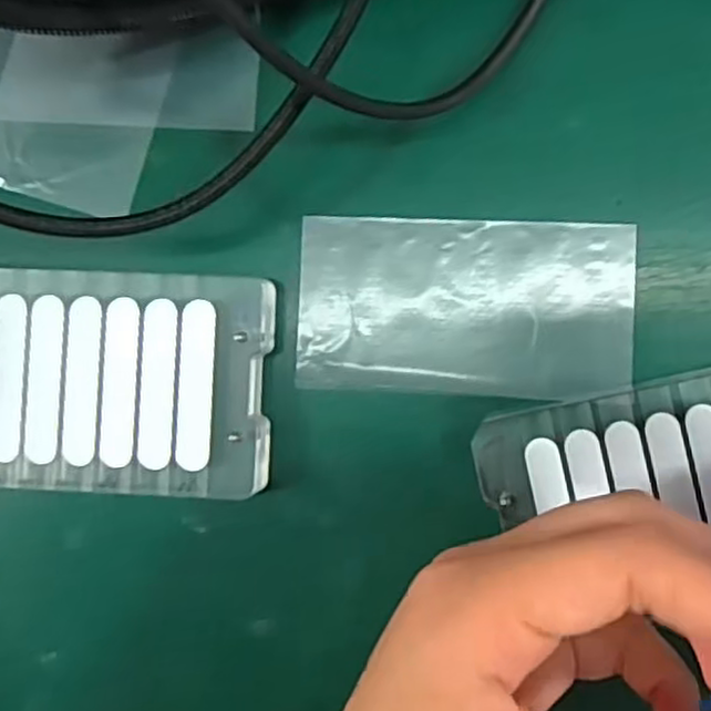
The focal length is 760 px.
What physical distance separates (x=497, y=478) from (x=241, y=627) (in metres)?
0.10

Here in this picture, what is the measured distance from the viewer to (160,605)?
0.847ft

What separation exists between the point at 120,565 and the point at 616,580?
0.17 meters

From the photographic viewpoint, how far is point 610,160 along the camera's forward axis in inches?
8.83

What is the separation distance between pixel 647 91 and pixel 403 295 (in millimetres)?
99

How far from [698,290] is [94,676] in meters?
0.23

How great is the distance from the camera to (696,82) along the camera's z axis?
215 millimetres

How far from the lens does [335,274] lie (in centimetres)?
24.6

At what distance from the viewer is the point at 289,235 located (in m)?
0.25

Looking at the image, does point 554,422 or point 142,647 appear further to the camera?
point 142,647

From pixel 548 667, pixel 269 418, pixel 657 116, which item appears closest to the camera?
pixel 548 667

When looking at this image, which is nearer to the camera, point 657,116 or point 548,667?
point 548,667

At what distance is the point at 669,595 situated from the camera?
0.450 feet

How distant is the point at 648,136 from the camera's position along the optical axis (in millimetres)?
220

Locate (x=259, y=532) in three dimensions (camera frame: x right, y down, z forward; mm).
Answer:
(-28, 55, 251)

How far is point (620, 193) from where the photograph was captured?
0.737 ft

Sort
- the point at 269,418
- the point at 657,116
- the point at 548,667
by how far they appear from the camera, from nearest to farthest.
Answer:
the point at 548,667 → the point at 657,116 → the point at 269,418

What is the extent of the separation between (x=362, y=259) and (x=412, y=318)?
25 millimetres

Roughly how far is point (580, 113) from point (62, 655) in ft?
0.78

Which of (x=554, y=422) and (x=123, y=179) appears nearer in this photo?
(x=554, y=422)

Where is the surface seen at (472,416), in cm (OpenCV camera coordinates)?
(3.8, 1.9, 23.8)

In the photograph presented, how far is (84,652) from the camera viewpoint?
263 millimetres

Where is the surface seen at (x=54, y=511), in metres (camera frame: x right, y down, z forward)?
(-0.092, 0.048, 0.259)
